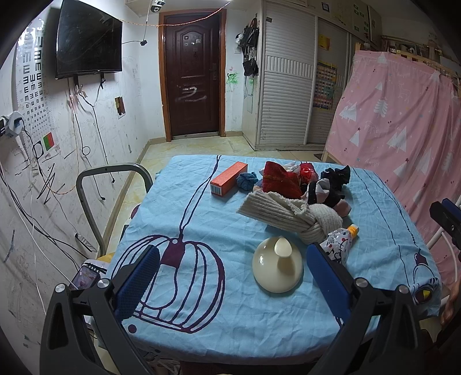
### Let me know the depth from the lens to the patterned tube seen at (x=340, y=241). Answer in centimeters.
The camera is 17 centimeters from the patterned tube seen at (x=340, y=241).

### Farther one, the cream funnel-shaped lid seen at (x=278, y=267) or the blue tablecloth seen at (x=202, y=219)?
The blue tablecloth is more distant.

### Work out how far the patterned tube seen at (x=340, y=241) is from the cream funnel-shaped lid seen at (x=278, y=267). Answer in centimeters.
Just about 8 centimeters.

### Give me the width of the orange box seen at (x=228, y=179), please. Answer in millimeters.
I'd put it at 35 millimeters.

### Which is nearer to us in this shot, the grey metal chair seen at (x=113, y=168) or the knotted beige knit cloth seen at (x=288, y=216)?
Pretty sure it's the knotted beige knit cloth.

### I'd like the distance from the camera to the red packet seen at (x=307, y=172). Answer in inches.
I'd say 11 inches.

